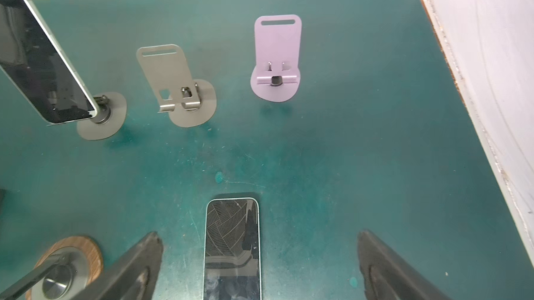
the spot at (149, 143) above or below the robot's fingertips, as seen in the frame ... Above
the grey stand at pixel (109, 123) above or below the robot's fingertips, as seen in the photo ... Above
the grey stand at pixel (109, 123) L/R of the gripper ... Left
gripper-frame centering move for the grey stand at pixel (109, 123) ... 24.3 cm to the left, then 5.4 cm down
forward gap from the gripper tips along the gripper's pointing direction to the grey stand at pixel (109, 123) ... 24.0 cm
